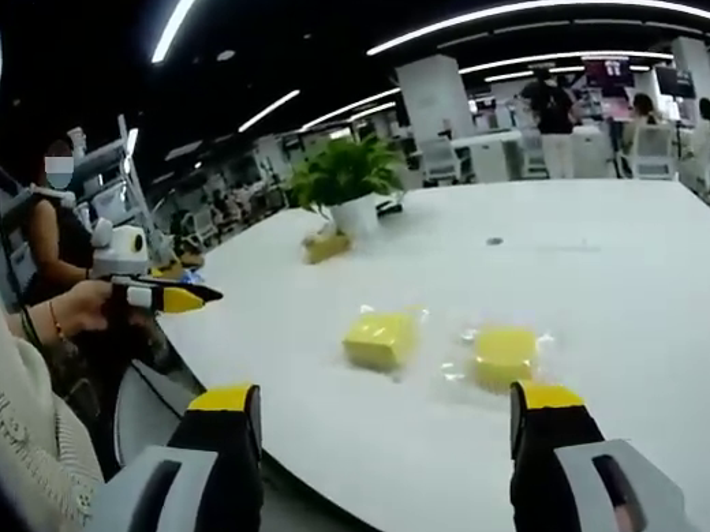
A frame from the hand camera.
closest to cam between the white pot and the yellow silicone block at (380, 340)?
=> The yellow silicone block
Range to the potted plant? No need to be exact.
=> 75 centimeters
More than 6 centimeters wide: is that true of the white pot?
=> Yes
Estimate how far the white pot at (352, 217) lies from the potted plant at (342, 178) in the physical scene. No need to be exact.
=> 14 centimeters
